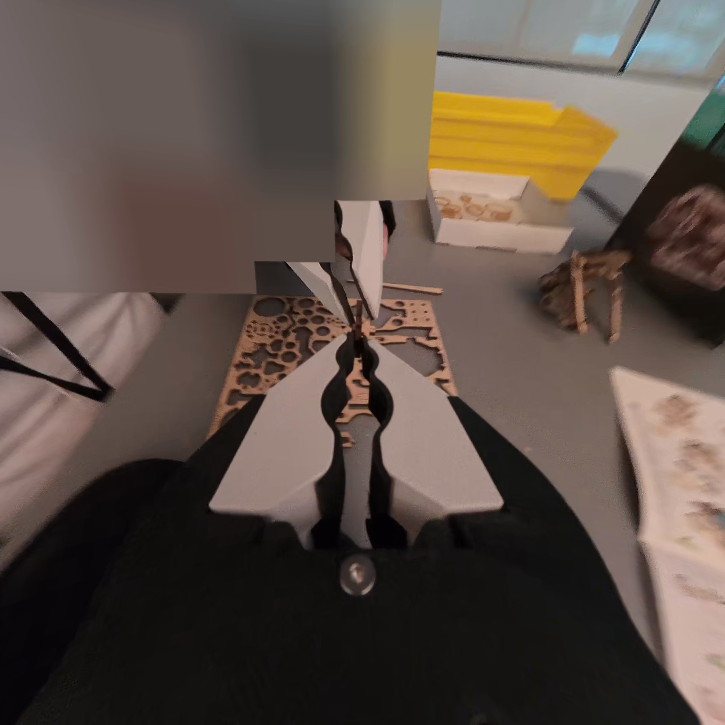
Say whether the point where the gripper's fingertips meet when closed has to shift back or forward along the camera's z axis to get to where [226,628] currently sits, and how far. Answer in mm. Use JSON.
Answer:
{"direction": "back", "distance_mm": 109}

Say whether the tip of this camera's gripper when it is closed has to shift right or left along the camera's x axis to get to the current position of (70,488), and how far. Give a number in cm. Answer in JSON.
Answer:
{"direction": "left", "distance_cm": 17.6}

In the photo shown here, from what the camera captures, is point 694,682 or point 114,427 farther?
point 114,427

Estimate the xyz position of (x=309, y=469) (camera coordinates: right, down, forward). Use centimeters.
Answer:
(-1.3, 2.5, 7.2)

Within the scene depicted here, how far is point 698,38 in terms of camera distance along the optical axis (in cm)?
203.6

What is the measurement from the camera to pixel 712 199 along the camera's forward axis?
29.8cm

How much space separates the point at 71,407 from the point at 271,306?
0.185 metres

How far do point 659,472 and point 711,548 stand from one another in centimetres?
4.4

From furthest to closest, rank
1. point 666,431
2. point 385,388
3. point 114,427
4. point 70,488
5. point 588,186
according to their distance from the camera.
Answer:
point 588,186
point 666,431
point 114,427
point 70,488
point 385,388

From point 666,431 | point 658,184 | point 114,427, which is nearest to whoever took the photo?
point 114,427

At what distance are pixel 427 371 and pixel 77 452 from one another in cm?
25.6

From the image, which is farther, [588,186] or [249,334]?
[588,186]

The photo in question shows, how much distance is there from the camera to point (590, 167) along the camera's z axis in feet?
1.589

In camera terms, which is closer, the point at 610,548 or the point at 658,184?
the point at 610,548

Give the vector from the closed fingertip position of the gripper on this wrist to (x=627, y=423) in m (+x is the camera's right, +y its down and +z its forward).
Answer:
(0.206, 0.061, 0.082)

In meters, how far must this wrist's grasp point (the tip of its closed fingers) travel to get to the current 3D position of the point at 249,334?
0.157

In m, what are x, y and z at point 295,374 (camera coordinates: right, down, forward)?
(-0.023, 0.004, 0.105)

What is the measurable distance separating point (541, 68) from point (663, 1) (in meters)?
0.714

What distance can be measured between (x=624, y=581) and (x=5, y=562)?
334 mm

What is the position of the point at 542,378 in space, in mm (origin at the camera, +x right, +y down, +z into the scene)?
(156, 14, 265)

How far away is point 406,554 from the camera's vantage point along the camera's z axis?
0.053m

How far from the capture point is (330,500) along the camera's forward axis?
0.073 metres

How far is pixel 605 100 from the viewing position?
2250mm

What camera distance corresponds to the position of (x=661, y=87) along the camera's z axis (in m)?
2.178

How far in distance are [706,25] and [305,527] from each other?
372.8cm

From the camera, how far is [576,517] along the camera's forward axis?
0.204 ft

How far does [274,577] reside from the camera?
0.050 m
